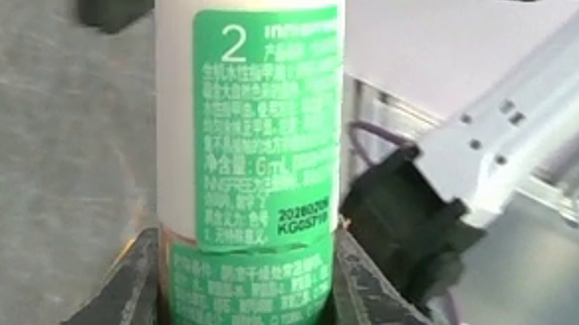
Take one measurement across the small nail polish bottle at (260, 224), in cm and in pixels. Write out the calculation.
Actual span ≈ 2.1 cm
Endpoints: (161, 224), (334, 224)
Span in the image = 334 − 161 = 173 px
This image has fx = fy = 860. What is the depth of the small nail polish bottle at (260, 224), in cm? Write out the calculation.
Distance = focal length × actual span / span in the image = 860 × 2.1 / 173 = 10.4 cm
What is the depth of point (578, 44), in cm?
51.6
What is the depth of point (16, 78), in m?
0.67
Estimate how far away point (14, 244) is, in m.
0.56
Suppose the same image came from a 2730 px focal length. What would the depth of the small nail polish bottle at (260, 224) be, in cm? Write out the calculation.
Distance = focal length × actual span / span in the image = 2730 × 2.1 / 173 = 33.1 cm
